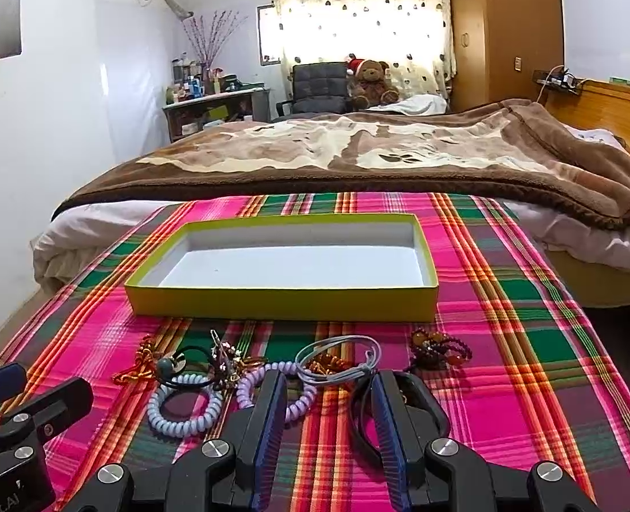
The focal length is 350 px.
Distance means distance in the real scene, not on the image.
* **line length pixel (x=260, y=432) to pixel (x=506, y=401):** 18.4 cm
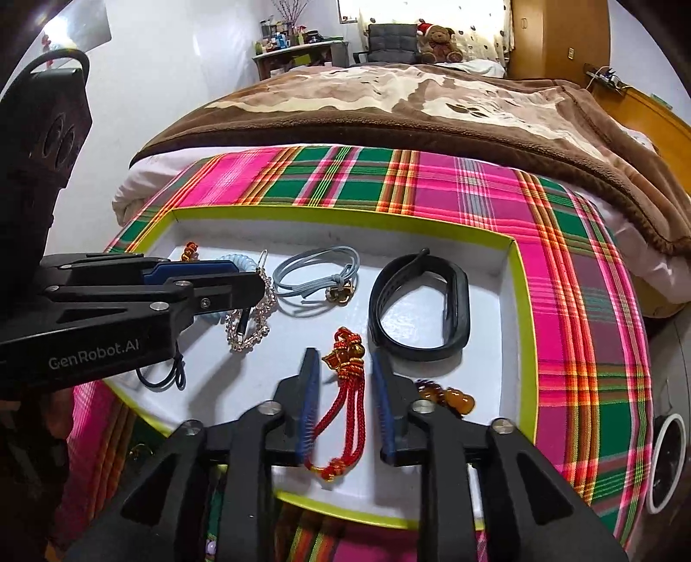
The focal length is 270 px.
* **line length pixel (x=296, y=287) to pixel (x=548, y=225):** 21.7 cm
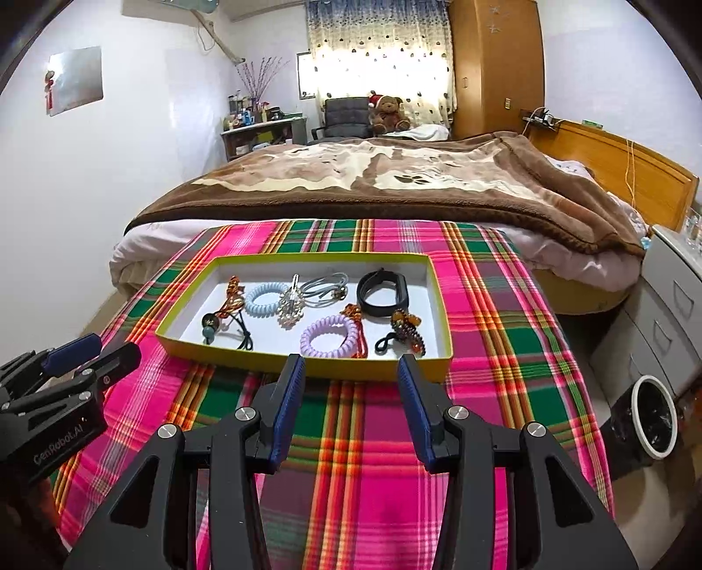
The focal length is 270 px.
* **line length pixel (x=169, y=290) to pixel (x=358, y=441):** 33.3 cm
